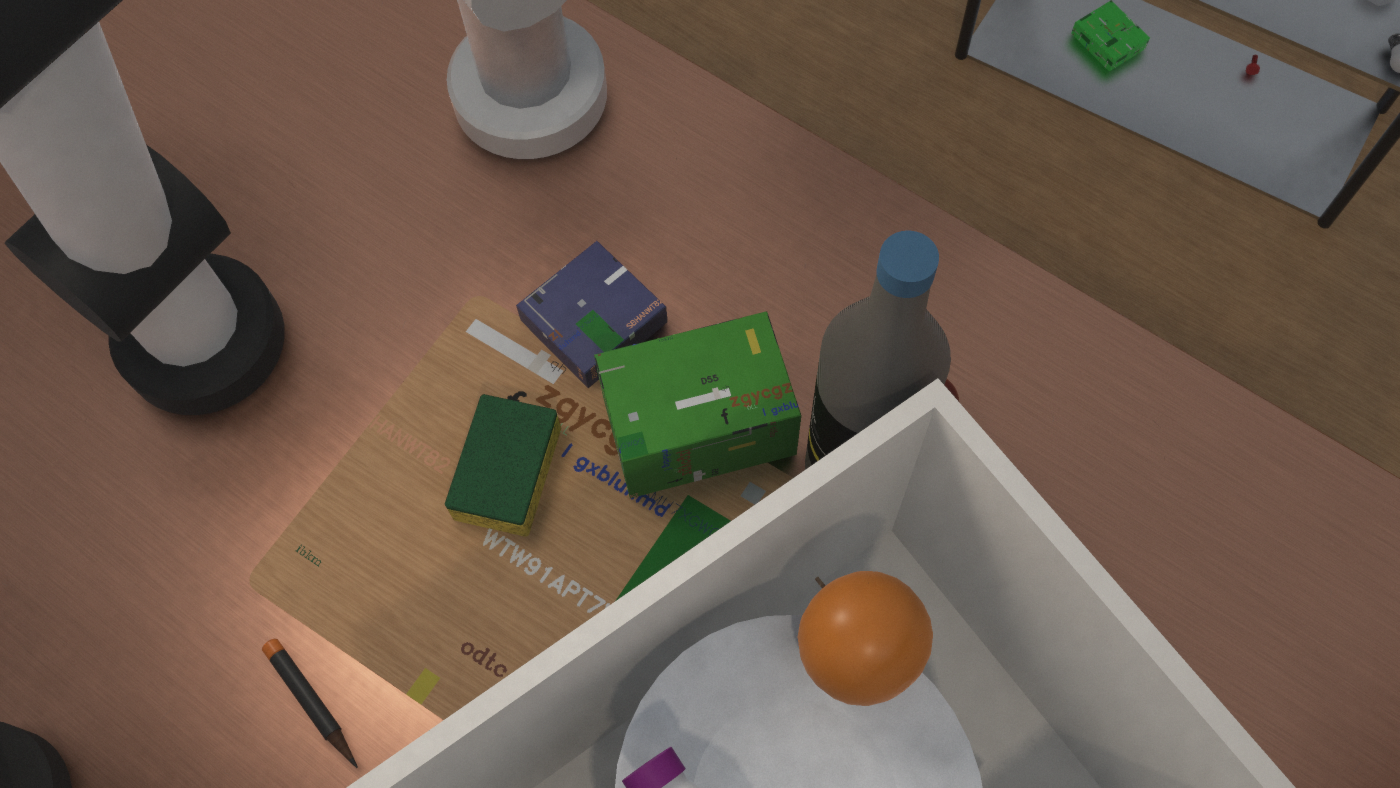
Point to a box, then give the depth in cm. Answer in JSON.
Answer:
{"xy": [591, 311], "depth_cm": 98.2}

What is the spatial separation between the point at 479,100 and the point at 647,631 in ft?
1.640

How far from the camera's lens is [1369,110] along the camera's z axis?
1.967 metres

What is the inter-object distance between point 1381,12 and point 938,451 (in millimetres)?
1268

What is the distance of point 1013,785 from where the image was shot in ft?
2.838

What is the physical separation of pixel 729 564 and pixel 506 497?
24.2cm

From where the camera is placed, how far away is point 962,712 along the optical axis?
884 millimetres

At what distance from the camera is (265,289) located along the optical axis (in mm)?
990

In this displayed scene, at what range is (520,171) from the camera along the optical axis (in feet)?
3.496

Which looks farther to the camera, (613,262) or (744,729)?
(613,262)

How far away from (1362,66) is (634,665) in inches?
52.83

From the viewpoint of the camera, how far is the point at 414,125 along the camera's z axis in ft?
3.561

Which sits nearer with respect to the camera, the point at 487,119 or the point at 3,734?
the point at 3,734

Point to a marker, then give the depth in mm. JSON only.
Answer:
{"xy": [307, 697], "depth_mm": 888}

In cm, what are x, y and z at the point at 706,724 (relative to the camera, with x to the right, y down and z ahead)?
(0.4, 18.2, 74.0)

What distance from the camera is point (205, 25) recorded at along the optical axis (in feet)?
3.710

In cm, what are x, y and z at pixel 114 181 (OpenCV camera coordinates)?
(-30.6, -11.1, 70.5)

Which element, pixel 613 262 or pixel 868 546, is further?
pixel 613 262

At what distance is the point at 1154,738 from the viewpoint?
2.419ft
